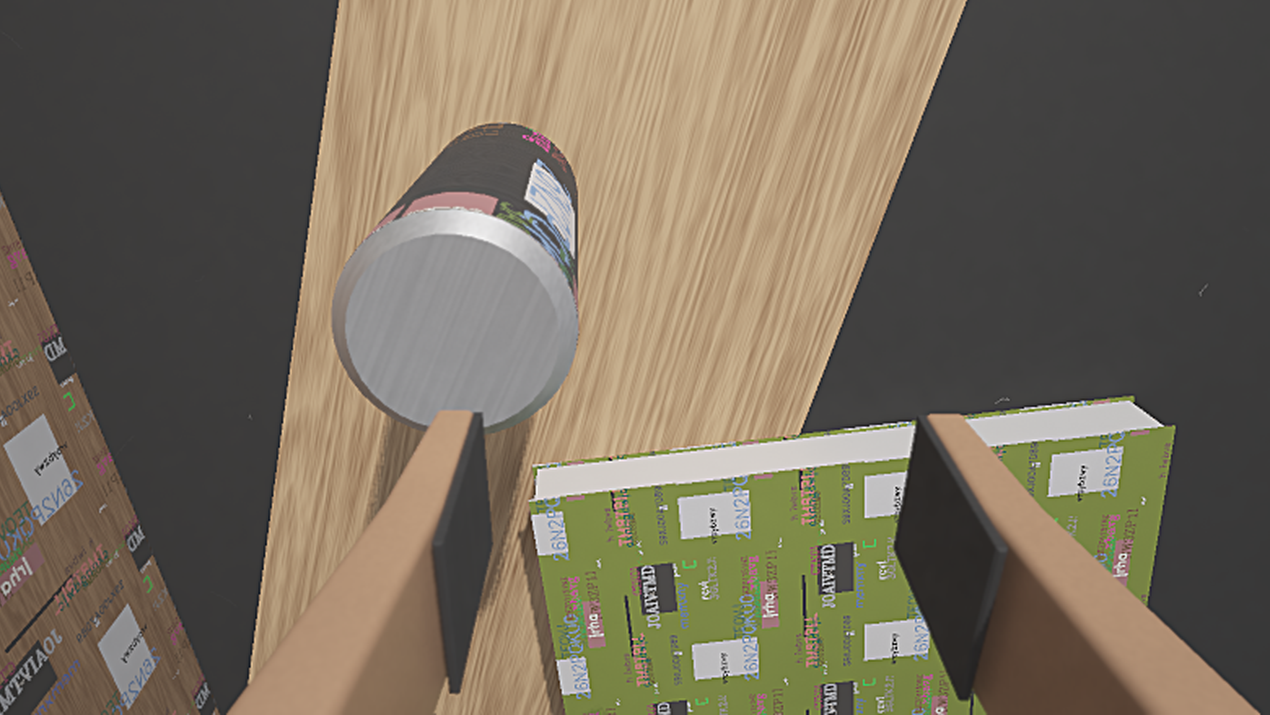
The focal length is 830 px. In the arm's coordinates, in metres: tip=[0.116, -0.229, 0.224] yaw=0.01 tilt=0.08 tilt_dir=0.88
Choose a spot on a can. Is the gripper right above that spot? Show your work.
Can: pixel (468, 285)
Going straight down, the gripper lands at: (623, 184)
Error right in the image ≈ -0.039 m
Error up in the image ≈ 0.008 m (measured parallel to the ground, though from here the point appears below the landing spot)
Image right, in the arm's axes = (cos(yaw), sin(yaw)) = (cos(0.01), sin(0.01)) = (1.000, 0.010)
Image up, in the arm's axes = (-sin(yaw), cos(yaw)) = (-0.010, 1.000)
Move = error right × image right + error up × image up = -0.039 × (1.000, 0.010) + 0.008 × (-0.010, 1.000) = (-0.039, 0.008) m
Goal = tip + move = (0.116, -0.229) + (-0.039, 0.008) = (0.077, -0.221) m
Length of the move = √((-0.039)² + 0.008²) = 0.040 m
Lined up (within 0.02 m)? 0.040 ≥ 0.02, so no
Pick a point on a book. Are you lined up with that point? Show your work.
Book: pixel (803, 561)
Going straight down, the gripper lands at: (623, 184)
Error right in the image ≈ 0.073 m
Error up in the image ≈ -0.147 m
Image right, in the arm's axes = (cos(yaw), sin(yaw)) = (cos(0.01), sin(0.01)) = (1.000, 0.010)
Image up, in the arm's axes = (-sin(yaw), cos(yaw)) = (-0.010, 1.000)
Move = error right × image right + error up × image up = 0.073 × (1.000, 0.010) + (-0.147) × (-0.010, 1.000) = (0.074, -0.146) m
Goal = tip + move = (0.116, -0.229) + (0.074, -0.146) = (0.190, -0.375) m
Length of the move = √(0.074² + (-0.146)²) = 0.164 m
Lined up (within 0.02 m)? 0.164 ≥ 0.02, so no
